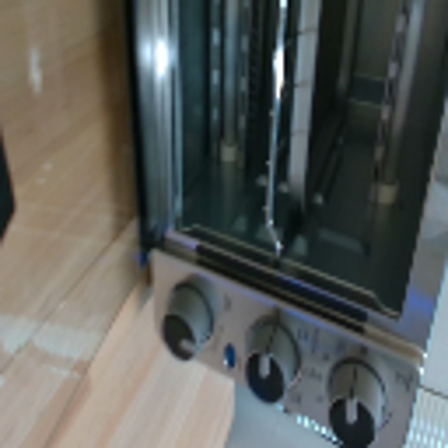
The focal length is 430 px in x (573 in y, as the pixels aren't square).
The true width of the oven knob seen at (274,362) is 3.4 cm.
